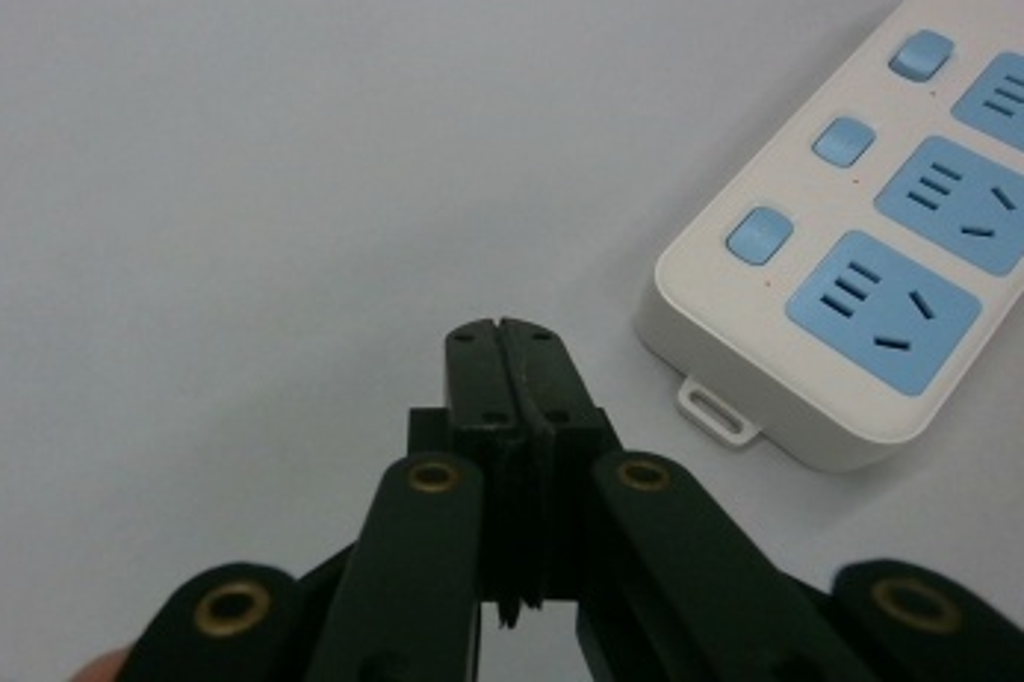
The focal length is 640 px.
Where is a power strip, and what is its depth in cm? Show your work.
Position in the image: (839, 281)
Edges: (789, 124), (999, 323)
Apparent size = √((999 − 789)² + (323 − 124)²) = 289 px
Physical size ≈ 7.3 cm
Depth = focal length × physical size / apparent size = 640 × 7.3 / 289 = 16.2 cm
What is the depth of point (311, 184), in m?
0.226
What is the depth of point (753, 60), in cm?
23.7
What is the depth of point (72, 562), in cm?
17.2
